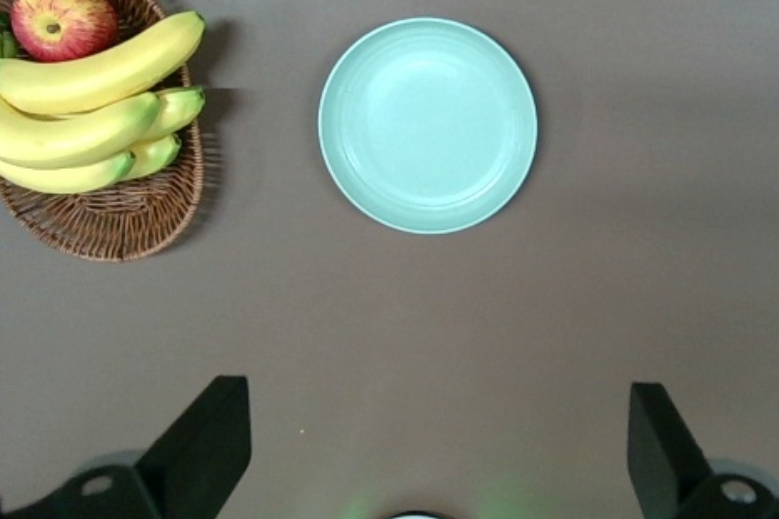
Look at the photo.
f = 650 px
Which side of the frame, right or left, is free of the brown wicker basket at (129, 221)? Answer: right
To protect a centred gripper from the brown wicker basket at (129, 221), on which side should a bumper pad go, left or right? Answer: left
